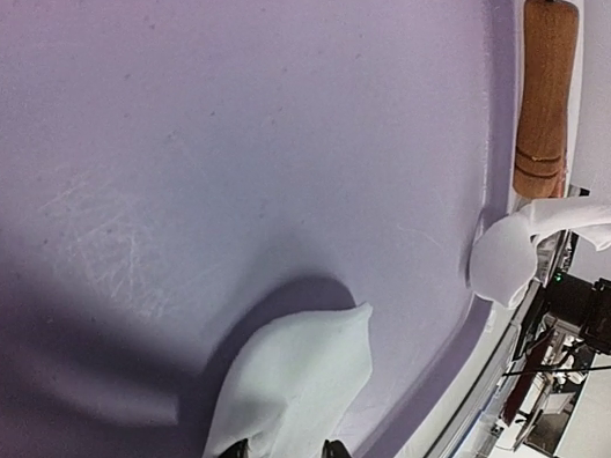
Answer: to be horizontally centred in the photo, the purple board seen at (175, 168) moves right.
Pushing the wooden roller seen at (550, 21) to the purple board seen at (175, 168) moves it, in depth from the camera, closer
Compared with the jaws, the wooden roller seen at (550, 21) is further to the right in the image.
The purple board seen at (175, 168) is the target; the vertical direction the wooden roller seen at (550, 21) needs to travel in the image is down.
